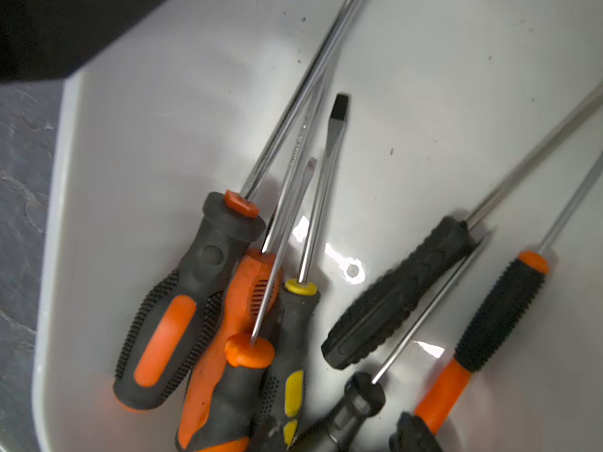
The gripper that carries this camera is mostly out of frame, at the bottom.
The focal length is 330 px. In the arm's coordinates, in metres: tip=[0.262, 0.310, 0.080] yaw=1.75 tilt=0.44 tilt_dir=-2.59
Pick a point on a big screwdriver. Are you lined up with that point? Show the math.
Big screwdriver: at (377, 312)
Where the gripper would land: (356, 379)
Offset right in the image ~ 0.009 m
Offset up in the image ~ 0.028 m
Image right, in the arm's axes = (cos(yaw), sin(yaw)) = (cos(1.75), sin(1.75)) = (-0.178, 0.984)
Image up, in the arm's axes = (-sin(yaw), cos(yaw)) = (-0.984, -0.178)
Move = offset right * image right + offset up * image up = 0.009 * (-0.178, 0.984) + 0.028 * (-0.984, -0.178) = (-0.029, 0.004) m
New position = tip + move = (0.262, 0.310) + (-0.029, 0.004) = (0.233, 0.314) m
Length of the move = sqrt((-0.029)**2 + 0.004**2) = 0.029 m
Lined up (within 0.02 m)? 0.029 >= 0.02, so no
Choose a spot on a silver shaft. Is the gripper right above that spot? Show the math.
Silver shaft: at (473, 256)
Where the gripper would land: (356, 379)
Offset right in the image ~ 0.045 m
Offset up in the image ~ 0.049 m
Image right, in the arm's axes = (cos(yaw), sin(yaw)) = (cos(1.75), sin(1.75)) = (-0.178, 0.984)
Image up, in the arm's axes = (-sin(yaw), cos(yaw)) = (-0.984, -0.178)
Move = offset right * image right + offset up * image up = 0.045 * (-0.178, 0.984) + 0.049 * (-0.984, -0.178) = (-0.056, 0.036) m
New position = tip + move = (0.262, 0.310) + (-0.056, 0.036) = (0.206, 0.346) m
Length of the move = sqrt((-0.056)**2 + 0.036**2) = 0.067 m
Lined up (within 0.02 m)? 0.067 >= 0.02, so no
